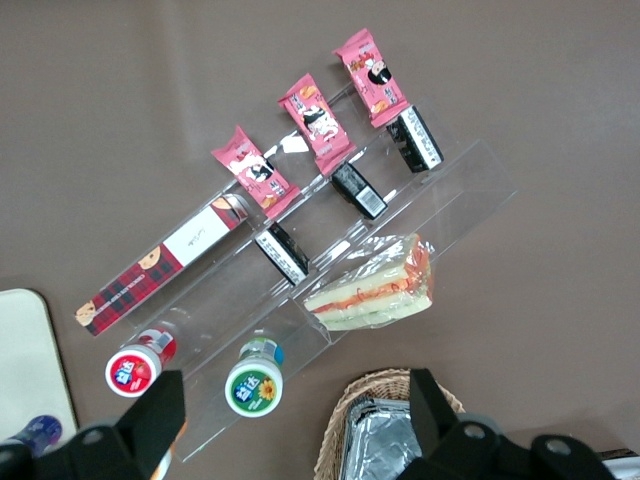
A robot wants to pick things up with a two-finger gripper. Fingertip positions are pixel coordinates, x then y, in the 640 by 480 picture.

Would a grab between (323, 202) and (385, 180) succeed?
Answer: Yes

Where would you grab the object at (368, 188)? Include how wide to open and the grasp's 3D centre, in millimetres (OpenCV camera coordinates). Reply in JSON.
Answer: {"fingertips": [[340, 208], [371, 177]], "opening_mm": 53, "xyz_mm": [39, -59, 476]}

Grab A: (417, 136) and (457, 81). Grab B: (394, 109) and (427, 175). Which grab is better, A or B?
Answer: B

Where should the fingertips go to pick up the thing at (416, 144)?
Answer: [[387, 157], [437, 129]]

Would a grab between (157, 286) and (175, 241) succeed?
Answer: No

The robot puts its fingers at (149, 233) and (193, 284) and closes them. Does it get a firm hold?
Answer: Yes

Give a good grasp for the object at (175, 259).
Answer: [[150, 244], [182, 282]]

